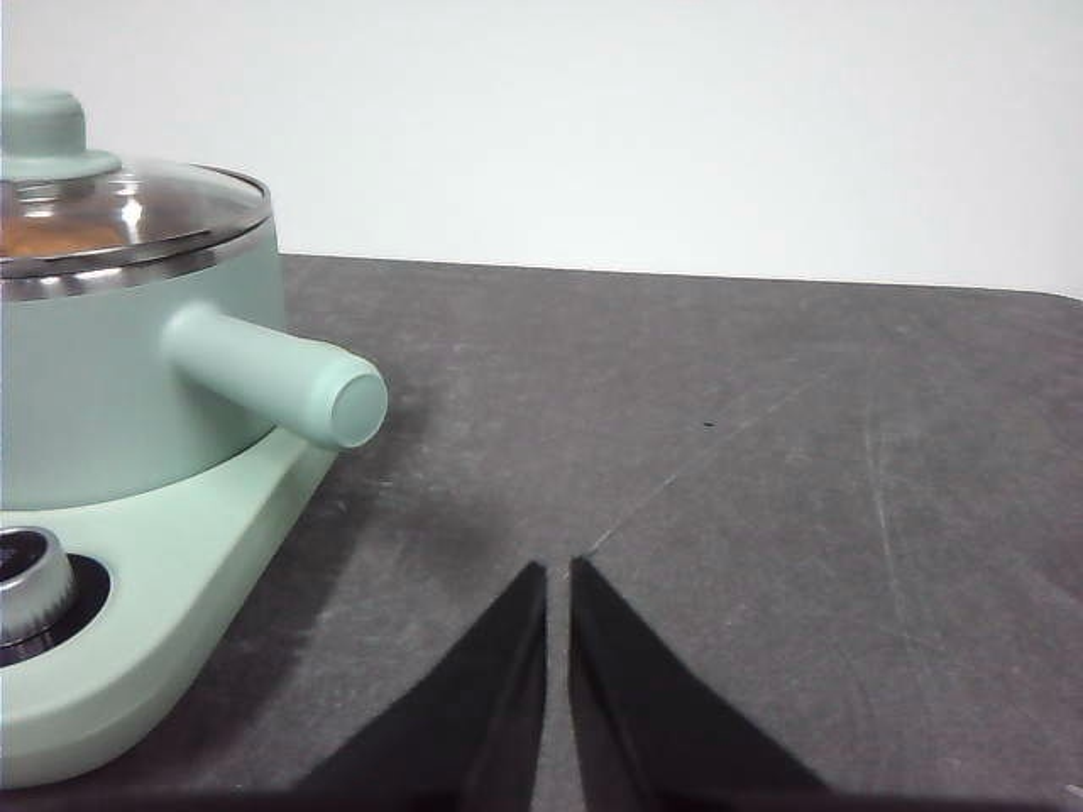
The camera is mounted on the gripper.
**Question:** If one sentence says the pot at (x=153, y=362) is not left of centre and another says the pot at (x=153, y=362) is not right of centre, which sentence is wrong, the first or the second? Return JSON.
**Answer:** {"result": "the first"}

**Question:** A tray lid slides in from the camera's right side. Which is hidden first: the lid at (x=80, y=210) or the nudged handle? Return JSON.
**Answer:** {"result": "the nudged handle"}

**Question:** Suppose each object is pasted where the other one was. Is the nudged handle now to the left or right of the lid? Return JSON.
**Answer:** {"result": "left"}

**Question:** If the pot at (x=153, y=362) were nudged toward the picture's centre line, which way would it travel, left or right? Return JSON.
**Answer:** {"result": "right"}

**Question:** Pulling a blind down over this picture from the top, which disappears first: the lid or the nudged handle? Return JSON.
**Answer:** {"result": "the lid"}

